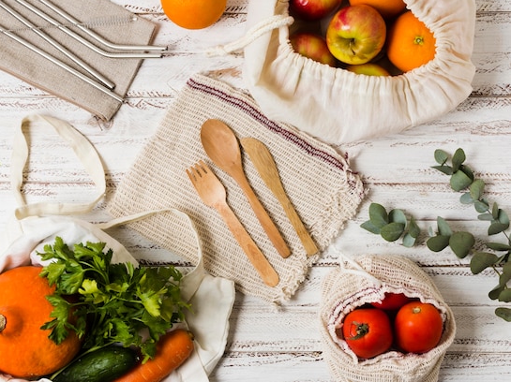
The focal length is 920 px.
> What's the distance from my viewpoint to the cotton mesh produce bag located at x=295, y=168? A rough figure will do.
~1.10 metres
> Estimate the distance between the camera and the wooden fork located at x=230, y=218. A rough figure will do.
~1.09 metres
> Distance of the parsley bunch located at x=109, y=297 from the lens? A rough figure will do.
~0.99 metres
